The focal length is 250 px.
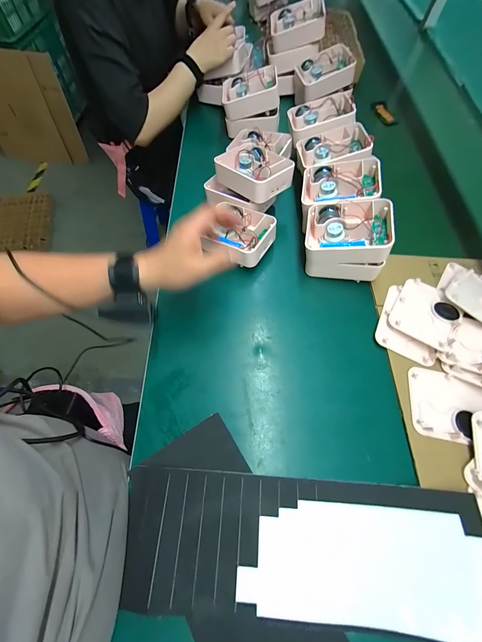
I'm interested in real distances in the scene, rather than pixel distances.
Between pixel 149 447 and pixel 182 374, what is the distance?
110 millimetres

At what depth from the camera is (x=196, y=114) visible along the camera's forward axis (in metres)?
0.710

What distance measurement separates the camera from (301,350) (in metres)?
0.417

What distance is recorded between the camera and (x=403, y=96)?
1085mm

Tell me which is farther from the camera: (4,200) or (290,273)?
(4,200)

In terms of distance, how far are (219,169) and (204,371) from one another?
1.218ft

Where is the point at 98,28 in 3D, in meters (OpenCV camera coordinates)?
(-0.282, -0.578, 0.499)

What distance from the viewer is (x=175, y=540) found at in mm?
307

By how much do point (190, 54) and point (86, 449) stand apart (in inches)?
33.14

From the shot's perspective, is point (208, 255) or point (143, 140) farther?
point (143, 140)

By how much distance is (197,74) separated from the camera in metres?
0.632

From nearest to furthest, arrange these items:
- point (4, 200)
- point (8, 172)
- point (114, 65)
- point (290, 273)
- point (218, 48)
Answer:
1. point (290, 273)
2. point (114, 65)
3. point (218, 48)
4. point (4, 200)
5. point (8, 172)

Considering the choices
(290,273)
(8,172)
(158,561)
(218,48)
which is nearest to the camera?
(158,561)

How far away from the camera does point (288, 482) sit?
1.100ft

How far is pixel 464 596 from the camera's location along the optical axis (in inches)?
11.84

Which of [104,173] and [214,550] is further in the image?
[104,173]

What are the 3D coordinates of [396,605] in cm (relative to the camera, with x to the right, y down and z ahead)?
(19.9, 36.5, 32.4)

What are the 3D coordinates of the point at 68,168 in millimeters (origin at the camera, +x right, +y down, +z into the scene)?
(-1032, -911, 1509)

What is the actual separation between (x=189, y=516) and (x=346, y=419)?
9.76 inches

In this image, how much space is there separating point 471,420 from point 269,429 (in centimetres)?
27.9

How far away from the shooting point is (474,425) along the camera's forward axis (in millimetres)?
343

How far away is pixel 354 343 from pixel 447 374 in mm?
141

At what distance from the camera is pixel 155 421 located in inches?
14.58
